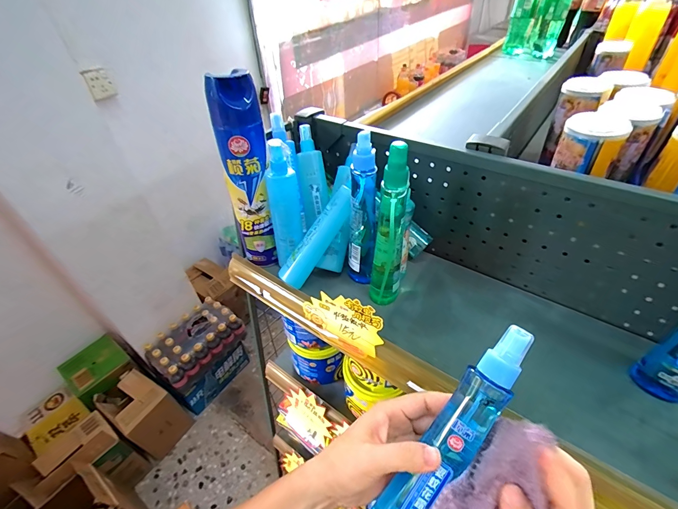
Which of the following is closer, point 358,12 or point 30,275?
point 30,275

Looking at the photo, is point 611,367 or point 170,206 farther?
point 170,206

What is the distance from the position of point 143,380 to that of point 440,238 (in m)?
1.355

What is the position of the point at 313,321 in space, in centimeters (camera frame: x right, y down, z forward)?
(-3.6, 9.5, 46.0)

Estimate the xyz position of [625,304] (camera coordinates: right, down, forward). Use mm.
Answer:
(369, 64, 422)

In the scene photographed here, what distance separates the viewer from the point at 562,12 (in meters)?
1.014

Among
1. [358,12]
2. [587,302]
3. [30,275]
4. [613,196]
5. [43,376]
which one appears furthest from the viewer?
[358,12]

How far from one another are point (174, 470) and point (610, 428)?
154.0 centimetres

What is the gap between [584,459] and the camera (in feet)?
1.065

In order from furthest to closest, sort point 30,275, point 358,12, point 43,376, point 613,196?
point 358,12 > point 43,376 > point 30,275 > point 613,196

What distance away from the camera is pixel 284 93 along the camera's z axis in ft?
5.944

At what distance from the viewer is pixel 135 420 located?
117.9cm

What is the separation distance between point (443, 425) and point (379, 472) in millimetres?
62

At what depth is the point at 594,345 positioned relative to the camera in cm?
42.3

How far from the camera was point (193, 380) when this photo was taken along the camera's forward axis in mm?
1339

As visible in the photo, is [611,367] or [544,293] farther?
[544,293]

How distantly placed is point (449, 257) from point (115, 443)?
127.9cm

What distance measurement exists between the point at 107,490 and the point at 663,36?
214.2 centimetres

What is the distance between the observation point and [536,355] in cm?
41.0

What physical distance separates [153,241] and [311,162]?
1.064 metres

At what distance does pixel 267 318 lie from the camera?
1.795 m

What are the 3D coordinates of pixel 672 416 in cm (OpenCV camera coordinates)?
(34.9, 17.0, 34.3)

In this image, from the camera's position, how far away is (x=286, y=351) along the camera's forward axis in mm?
786
